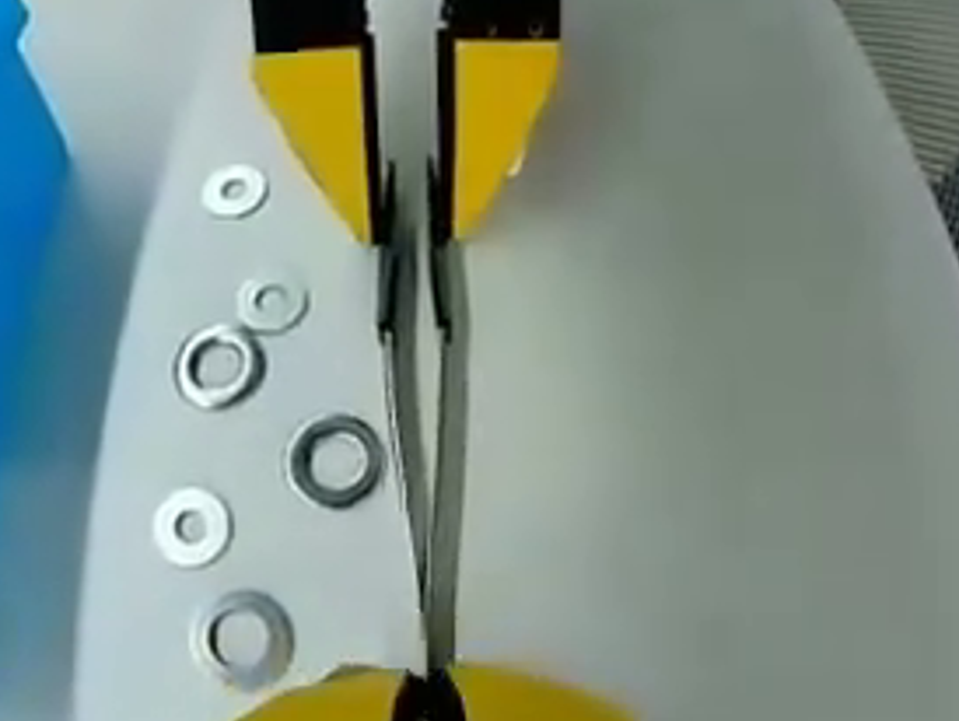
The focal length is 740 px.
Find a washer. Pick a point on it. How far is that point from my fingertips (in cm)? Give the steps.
Where the fingertips would meet: pixel (446, 682), depth: about 11.6 cm
Washer: pixel (334, 491), depth: about 14.0 cm
Forward = object depth - fingertip depth = 14.0 - 11.6 = 2.4 cm
Right of the fingertips: about -2.1 cm
Down from the fingertips: about -2.8 cm
Distance = sqrt(forward^2 + right^2 + down^2) = sqrt(2.4^2 + (-2.1)^2 + (-2.8)^2) = 4.2 cm
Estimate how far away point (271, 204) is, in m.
0.174
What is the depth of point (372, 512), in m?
0.139
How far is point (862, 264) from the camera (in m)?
0.163
